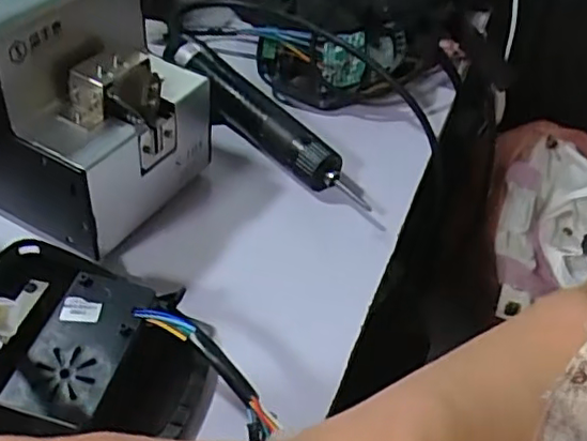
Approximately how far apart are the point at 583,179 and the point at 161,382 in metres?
0.546

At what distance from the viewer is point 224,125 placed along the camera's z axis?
54.3 cm

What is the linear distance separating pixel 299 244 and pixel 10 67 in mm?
214

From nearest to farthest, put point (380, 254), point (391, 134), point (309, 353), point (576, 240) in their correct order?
point (309, 353)
point (380, 254)
point (391, 134)
point (576, 240)

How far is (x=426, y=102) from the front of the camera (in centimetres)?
59.5

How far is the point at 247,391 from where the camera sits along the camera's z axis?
0.318 meters

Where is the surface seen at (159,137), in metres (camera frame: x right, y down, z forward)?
(-0.087, -0.054, 0.421)

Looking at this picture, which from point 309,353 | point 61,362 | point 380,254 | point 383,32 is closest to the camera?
point 61,362

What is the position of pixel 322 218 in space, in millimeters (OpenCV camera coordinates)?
(21, -1, 480)

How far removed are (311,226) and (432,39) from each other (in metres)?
0.266

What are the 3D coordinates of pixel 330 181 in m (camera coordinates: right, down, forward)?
(0.028, -0.029, 0.482)

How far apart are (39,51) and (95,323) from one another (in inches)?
6.41

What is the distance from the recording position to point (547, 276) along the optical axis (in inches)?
29.83

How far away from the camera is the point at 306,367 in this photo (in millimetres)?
376

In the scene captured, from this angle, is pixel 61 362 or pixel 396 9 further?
pixel 396 9

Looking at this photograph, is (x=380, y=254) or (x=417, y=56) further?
(x=417, y=56)

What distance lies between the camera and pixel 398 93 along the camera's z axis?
570mm

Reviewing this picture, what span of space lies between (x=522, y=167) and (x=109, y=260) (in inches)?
20.37

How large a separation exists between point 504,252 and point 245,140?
0.359 metres

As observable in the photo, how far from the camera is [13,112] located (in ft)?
1.220

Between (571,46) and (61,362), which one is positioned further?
(571,46)

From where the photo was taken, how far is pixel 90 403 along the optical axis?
1.028ft

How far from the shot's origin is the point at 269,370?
37.1cm
